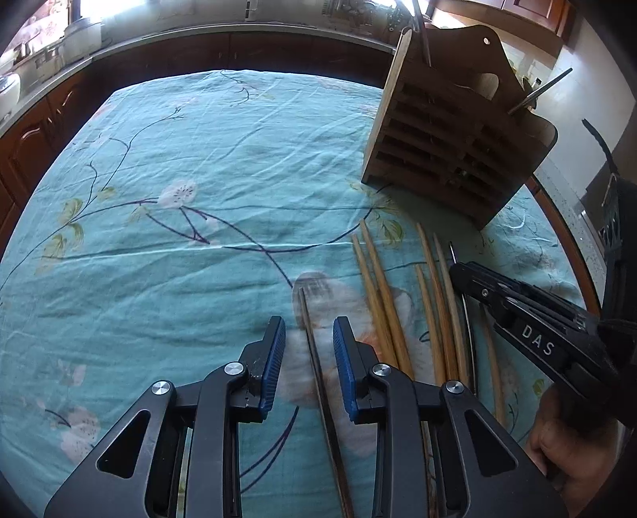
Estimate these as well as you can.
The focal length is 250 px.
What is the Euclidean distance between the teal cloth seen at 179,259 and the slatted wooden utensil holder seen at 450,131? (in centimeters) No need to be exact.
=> The distance is about 21 centimeters.
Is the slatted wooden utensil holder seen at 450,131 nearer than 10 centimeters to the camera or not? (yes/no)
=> no
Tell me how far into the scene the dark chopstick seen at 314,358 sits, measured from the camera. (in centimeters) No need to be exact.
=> About 12 centimeters.
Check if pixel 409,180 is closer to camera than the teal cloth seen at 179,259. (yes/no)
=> no
